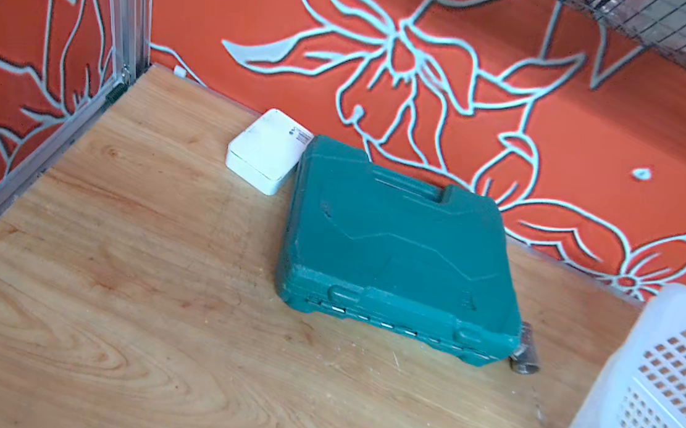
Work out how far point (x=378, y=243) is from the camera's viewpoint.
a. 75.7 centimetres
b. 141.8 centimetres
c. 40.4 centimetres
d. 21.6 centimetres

c. 40.4 centimetres

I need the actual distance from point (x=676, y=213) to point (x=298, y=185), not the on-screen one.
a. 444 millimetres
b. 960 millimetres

a. 444 millimetres

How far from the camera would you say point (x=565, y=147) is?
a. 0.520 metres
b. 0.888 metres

a. 0.520 metres

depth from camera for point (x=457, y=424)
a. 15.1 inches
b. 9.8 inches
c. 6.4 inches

a. 15.1 inches

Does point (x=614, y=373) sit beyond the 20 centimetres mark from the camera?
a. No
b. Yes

b. Yes

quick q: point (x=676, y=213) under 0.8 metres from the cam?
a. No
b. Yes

b. Yes

